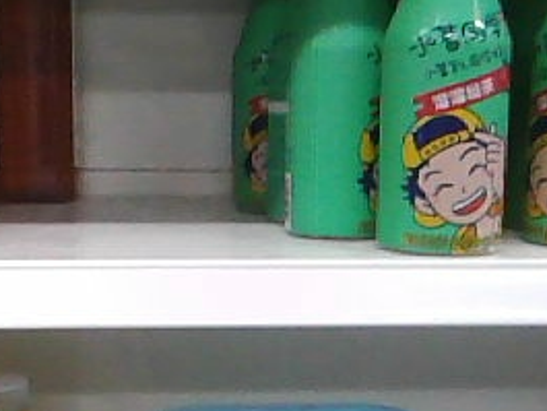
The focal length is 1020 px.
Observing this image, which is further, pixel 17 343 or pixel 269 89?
pixel 17 343

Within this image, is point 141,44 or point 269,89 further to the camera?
point 141,44

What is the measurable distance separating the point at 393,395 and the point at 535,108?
1.229 feet

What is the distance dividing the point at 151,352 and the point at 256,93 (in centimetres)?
26.7

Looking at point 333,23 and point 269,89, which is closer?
point 333,23

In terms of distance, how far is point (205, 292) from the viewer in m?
0.493

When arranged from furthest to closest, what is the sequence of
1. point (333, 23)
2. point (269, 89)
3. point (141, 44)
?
point (141, 44), point (269, 89), point (333, 23)

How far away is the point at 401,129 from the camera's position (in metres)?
0.531

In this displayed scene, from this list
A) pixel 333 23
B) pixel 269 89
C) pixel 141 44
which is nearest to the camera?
pixel 333 23

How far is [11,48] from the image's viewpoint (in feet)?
2.356

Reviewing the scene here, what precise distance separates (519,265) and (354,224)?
10.0 cm

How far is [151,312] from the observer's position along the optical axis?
49.0 centimetres

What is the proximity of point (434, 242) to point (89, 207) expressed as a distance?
0.290m

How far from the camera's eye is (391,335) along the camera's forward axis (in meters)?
0.871

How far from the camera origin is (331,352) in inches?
34.16

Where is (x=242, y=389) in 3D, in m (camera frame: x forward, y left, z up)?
(0.861, 0.026, -0.157)

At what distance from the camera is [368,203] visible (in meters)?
0.576

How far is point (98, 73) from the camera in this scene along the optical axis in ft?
2.608

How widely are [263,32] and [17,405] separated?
29.5 centimetres

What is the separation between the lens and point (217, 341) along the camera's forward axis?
84.5cm

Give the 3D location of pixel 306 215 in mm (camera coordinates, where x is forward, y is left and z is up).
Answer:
(590, -19, -6)

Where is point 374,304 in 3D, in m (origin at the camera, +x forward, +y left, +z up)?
(0.505, -0.050, -0.049)

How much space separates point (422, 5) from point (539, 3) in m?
0.100
